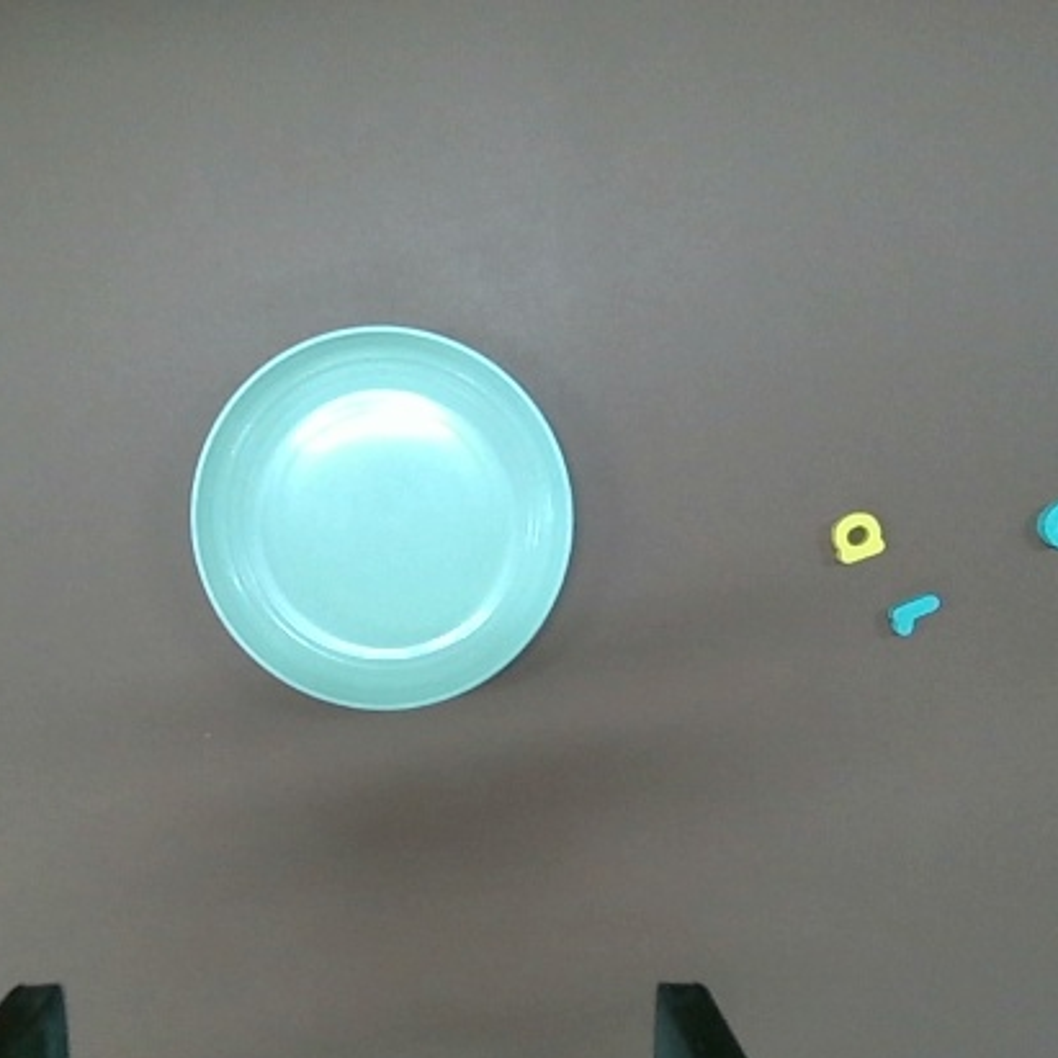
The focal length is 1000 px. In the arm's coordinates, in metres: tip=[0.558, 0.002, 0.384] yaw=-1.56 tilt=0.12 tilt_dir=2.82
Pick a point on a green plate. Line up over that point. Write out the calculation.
Green plate: at (382, 503)
Going straight down, the gripper lands at: (436, 600)
Offset right in the picture: about -0.027 m
Offset up in the picture: about 0.052 m
Picture right, in the arm's axes = (cos(yaw), sin(yaw)) = (cos(-1.56), sin(-1.56)) = (0.011, -1.000)
Picture up, in the arm's axes = (-sin(yaw), cos(yaw)) = (1.000, 0.011)
Move = offset right * picture right + offset up * picture up = -0.027 * (0.011, -1.000) + 0.052 * (1.000, 0.011) = (0.052, 0.028) m
New position = tip + move = (0.558, 0.002) + (0.052, 0.028) = (0.610, 0.030) m
Distance to move = sqrt(0.052^2 + 0.028^2) = 0.059 m
Lined up already (within 0.02 m)? 0.059 >= 0.02, so no
